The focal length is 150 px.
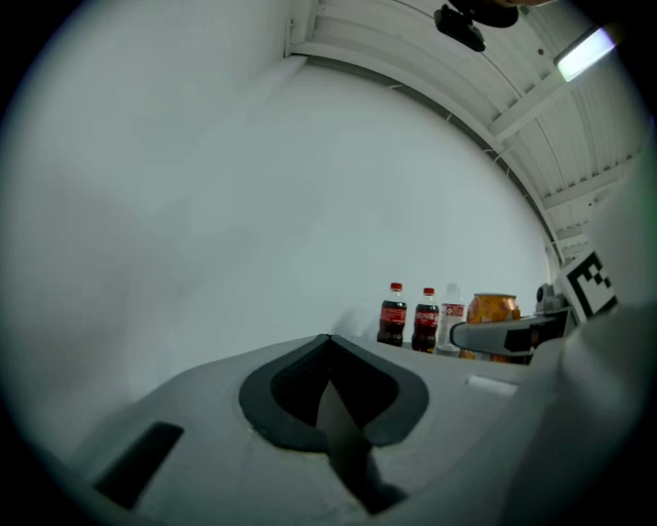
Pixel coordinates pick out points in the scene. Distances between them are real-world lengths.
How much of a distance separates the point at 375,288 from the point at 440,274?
306 mm

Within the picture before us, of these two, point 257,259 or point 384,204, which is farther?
point 384,204

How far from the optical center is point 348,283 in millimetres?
455

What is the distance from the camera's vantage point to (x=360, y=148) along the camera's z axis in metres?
0.569

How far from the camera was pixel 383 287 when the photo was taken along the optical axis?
47.7 cm

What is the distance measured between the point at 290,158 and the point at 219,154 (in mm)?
263

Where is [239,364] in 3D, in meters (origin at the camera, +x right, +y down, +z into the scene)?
(-0.046, 0.054, 0.064)

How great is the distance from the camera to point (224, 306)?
0.365 m

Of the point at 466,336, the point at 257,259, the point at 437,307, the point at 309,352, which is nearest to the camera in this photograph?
the point at 309,352

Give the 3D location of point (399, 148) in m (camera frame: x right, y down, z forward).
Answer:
(0.344, -0.543, 0.627)

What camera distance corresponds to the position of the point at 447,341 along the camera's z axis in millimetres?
315

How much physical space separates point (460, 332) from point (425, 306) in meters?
0.247

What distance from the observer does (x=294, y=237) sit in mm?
443

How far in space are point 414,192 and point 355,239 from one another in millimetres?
368

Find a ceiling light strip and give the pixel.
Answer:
[587, 52]

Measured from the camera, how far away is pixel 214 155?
419 millimetres

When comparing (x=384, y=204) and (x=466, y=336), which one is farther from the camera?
(x=384, y=204)

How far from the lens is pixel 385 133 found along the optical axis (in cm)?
63.3
